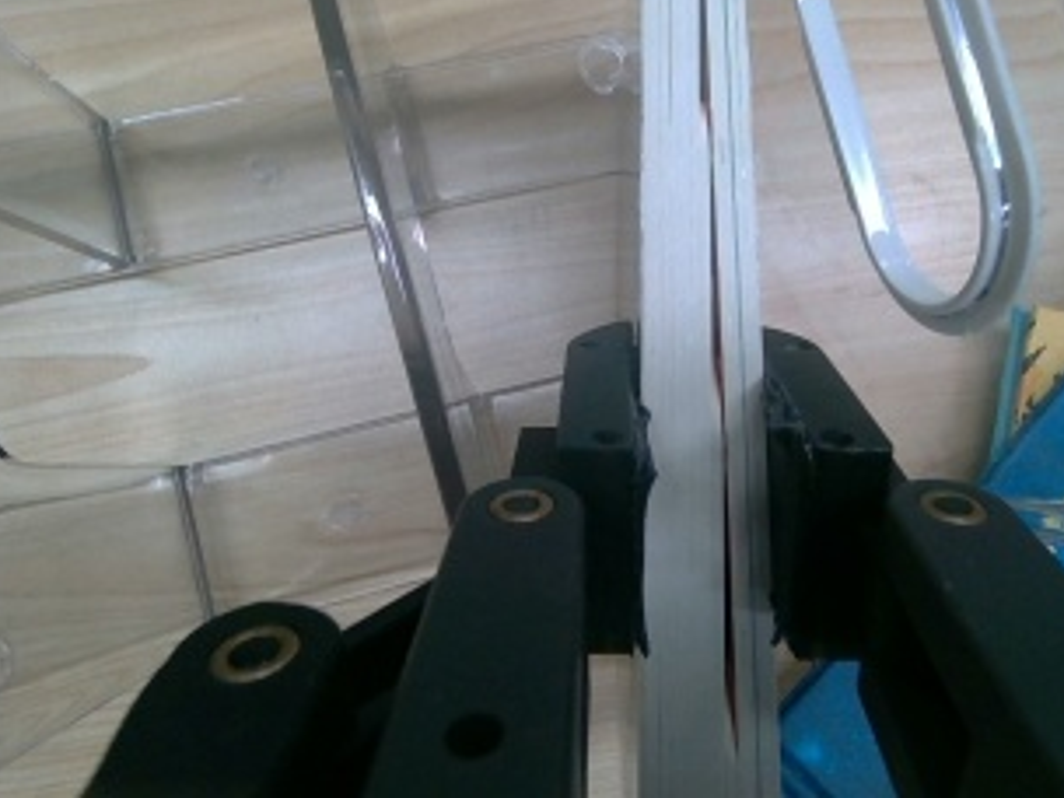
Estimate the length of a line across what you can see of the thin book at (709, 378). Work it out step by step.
True size ≈ 1.5 cm
Opposite edges: (642, 378), (761, 378)
Size in pixels = 761 - 642 = 119 px
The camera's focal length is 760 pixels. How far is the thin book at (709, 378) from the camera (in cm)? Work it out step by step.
Depth = focal length × true size / size in pixels = 760 × 1.5 / 119 = 9.6 cm
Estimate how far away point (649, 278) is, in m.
0.10
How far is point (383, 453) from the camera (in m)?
0.21
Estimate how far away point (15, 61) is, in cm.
20.9
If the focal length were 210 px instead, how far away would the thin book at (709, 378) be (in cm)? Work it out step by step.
Depth = focal length × true size / size in pixels = 210 × 1.5 / 119 = 2.6 cm
